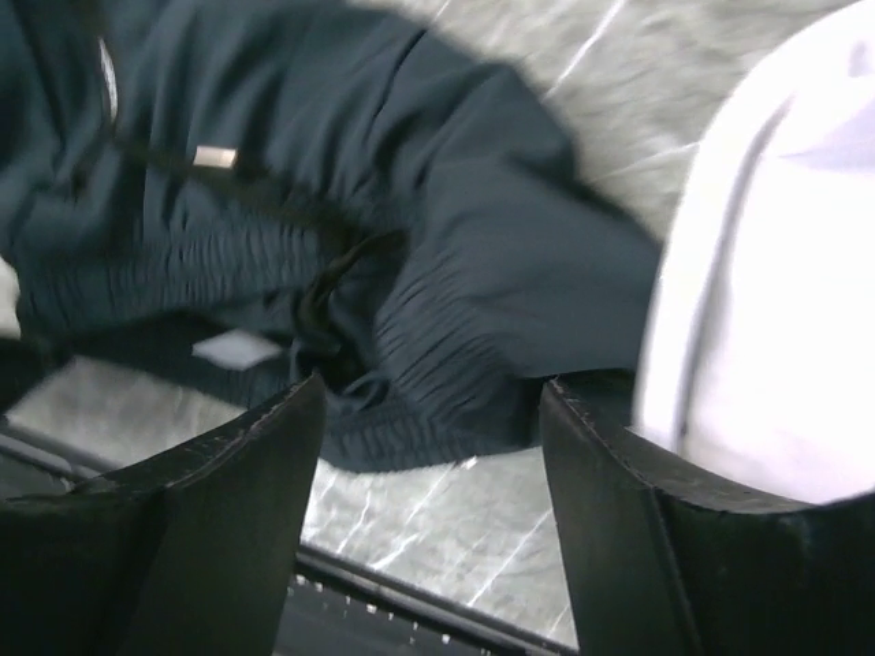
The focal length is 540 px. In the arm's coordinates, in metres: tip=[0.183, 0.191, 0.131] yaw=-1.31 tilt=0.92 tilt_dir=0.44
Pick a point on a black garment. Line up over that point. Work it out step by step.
Black garment: pixel (375, 123)
Going straight down, the gripper lands at: (496, 368)
Offset right in the picture ≈ -0.044 m
Offset up in the picture ≈ 0.106 m
Picture right, in the arm's axes = (cos(yaw), sin(yaw)) = (cos(-1.31), sin(-1.31)) = (0.258, -0.966)
Picture up, in the arm's axes = (-sin(yaw), cos(yaw)) = (0.966, 0.258)
Move = offset right * picture right + offset up * picture up = -0.044 * (0.258, -0.966) + 0.106 * (0.966, 0.258) = (0.091, 0.070) m
New position = tip + move = (0.183, 0.191) + (0.091, 0.070) = (0.274, 0.261) m
Distance to move = sqrt(0.091^2 + 0.070^2) = 0.115 m
Already lined up (within 0.02 m)? 0.115 >= 0.02, so no
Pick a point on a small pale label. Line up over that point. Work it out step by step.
Small pale label: pixel (238, 349)
Going straight down, the gripper lands at: (496, 368)
Offset right in the picture ≈ -0.128 m
Offset up in the picture ≈ 0.008 m
Picture right, in the arm's axes = (cos(yaw), sin(yaw)) = (cos(-1.31), sin(-1.31)) = (0.258, -0.966)
Picture up, in the arm's axes = (-sin(yaw), cos(yaw)) = (0.966, 0.258)
Move = offset right * picture right + offset up * picture up = -0.128 * (0.258, -0.966) + 0.008 * (0.966, 0.258) = (-0.025, 0.126) m
New position = tip + move = (0.183, 0.191) + (-0.025, 0.126) = (0.158, 0.317) m
Distance to move = sqrt((-0.025)^2 + 0.126^2) = 0.128 m
Already lined up (within 0.02 m)? 0.128 >= 0.02, so no
